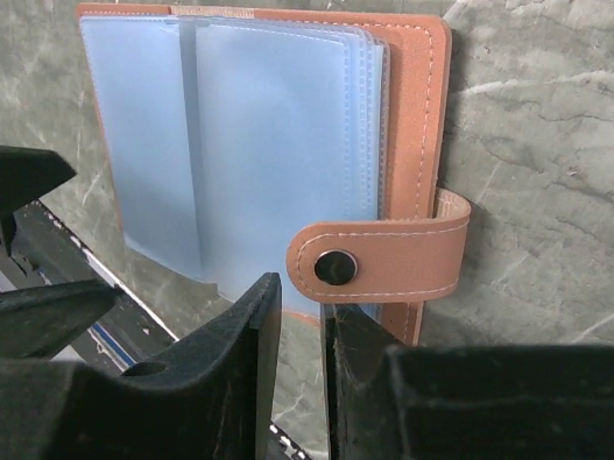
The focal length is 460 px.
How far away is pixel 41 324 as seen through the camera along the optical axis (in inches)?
5.54

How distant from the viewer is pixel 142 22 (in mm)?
146

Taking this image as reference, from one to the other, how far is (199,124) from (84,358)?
270 mm

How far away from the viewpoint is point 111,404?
1.38 inches

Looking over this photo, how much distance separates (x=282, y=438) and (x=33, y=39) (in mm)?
232

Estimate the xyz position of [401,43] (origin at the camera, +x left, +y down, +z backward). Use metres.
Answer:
(-0.022, -0.043, -0.104)

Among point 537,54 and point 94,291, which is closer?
point 537,54

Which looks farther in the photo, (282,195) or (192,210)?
(192,210)

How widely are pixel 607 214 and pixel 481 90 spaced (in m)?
0.039

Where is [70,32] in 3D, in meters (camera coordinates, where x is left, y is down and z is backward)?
(0.106, -0.089, -0.206)

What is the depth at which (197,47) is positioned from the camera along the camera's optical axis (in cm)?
13.6

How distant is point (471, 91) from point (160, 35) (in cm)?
9.6

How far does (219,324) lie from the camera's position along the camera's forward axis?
0.327 ft

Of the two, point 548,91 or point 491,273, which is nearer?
point 548,91

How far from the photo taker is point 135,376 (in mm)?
39

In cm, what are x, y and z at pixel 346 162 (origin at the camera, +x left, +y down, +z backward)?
(-1.1, -1.8, -12.1)

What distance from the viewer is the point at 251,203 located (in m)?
0.149

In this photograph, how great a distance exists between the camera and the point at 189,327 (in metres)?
0.236

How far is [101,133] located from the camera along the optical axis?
221mm

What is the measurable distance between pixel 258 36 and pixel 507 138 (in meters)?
0.068

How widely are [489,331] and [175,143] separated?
11.7 centimetres

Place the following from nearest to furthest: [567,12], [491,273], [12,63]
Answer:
1. [567,12]
2. [491,273]
3. [12,63]

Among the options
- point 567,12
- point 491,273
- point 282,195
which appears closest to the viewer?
point 567,12
